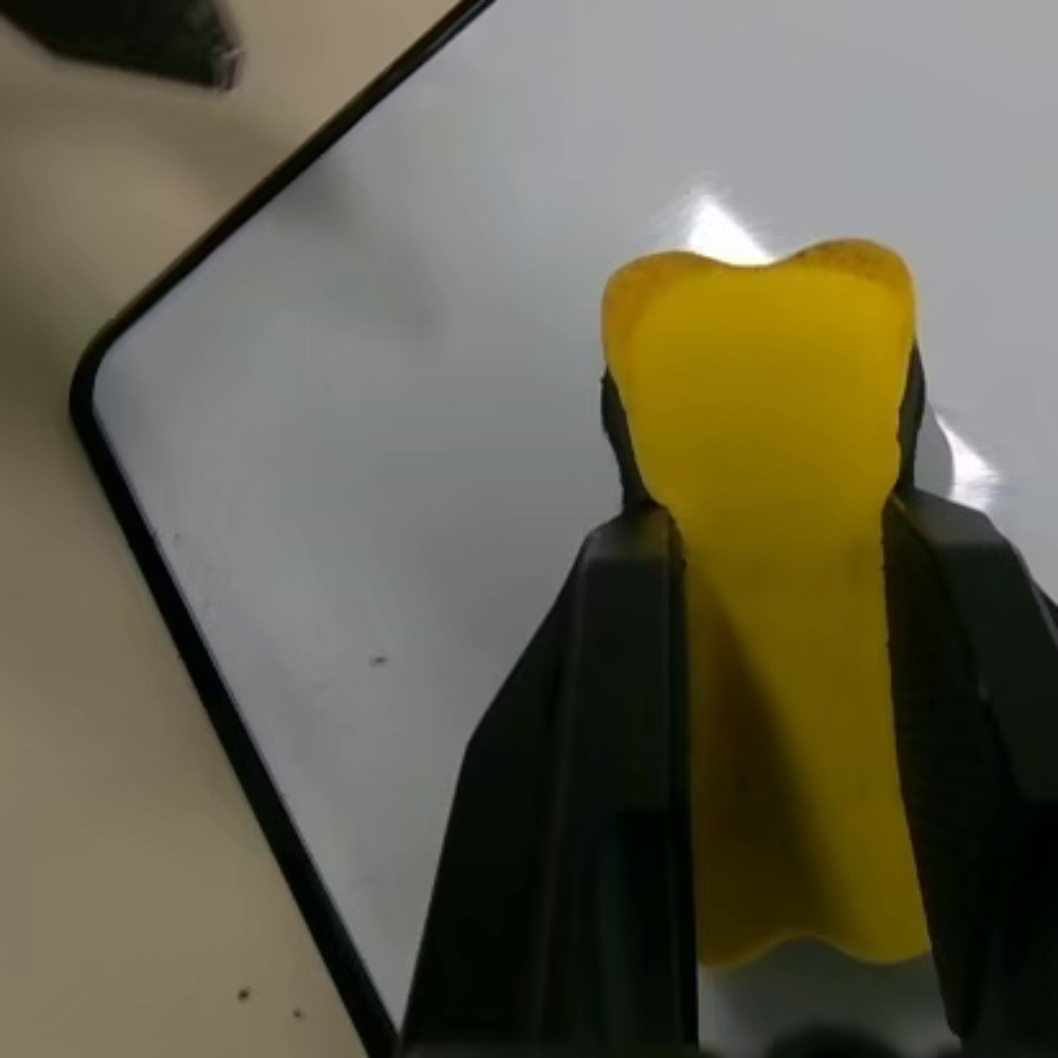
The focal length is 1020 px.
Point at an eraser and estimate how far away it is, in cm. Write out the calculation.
Location: (766, 471)
Endpoints: (755, 262), (794, 938)
Size in the image = sqrt((794 - 755)^2 + (938 - 262)^2) = 677 px
Real size ≈ 6.3 cm
Depth = focal length * real size / size in the image = 1020 * 6.3 / 677 = 9.5 cm
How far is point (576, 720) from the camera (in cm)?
6.7
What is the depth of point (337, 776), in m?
0.140
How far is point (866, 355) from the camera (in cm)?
9.8
